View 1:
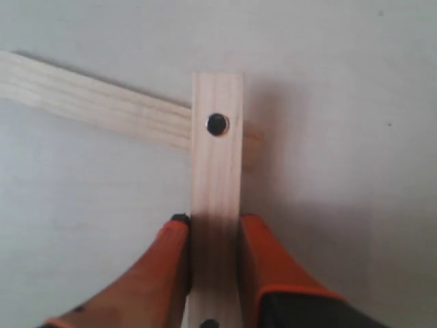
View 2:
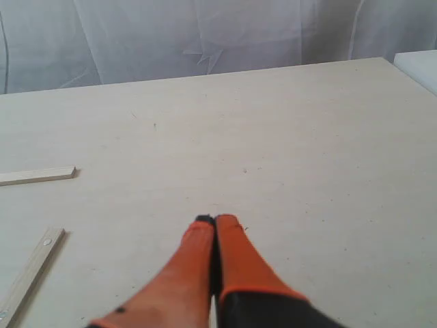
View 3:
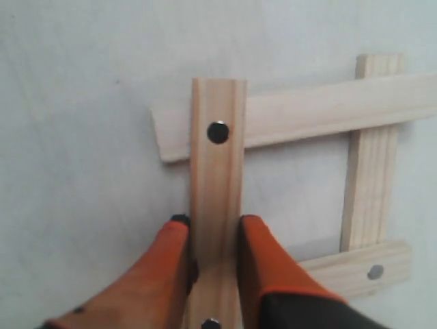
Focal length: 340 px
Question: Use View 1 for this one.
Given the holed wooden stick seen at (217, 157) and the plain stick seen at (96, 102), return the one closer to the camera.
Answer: holed wooden stick

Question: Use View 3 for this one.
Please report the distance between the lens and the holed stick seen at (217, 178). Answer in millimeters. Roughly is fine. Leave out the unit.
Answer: 110

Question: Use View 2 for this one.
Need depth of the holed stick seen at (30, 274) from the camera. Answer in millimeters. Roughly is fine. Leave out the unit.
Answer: 312

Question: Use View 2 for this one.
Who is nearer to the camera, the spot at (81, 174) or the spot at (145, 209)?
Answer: spot at (145, 209)

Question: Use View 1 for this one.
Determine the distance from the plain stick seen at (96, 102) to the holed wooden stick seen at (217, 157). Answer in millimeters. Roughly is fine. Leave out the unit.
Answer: 56

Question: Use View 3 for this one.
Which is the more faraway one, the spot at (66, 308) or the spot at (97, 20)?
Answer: spot at (66, 308)

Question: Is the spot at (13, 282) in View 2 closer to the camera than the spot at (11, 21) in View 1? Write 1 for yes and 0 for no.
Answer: 0

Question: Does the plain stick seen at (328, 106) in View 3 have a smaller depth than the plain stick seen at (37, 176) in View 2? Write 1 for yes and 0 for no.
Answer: 1

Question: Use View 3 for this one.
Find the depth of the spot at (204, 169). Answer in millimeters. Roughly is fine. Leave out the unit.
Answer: 109

